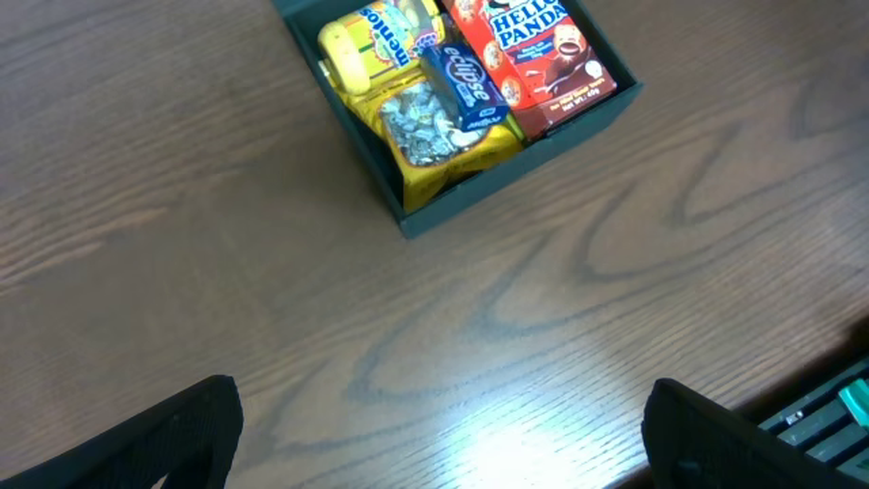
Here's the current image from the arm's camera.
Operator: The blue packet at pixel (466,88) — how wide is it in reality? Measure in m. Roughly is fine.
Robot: 0.04 m
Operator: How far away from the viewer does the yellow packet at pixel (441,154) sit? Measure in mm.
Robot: 344 mm
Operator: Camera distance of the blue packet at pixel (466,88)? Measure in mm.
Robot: 332 mm
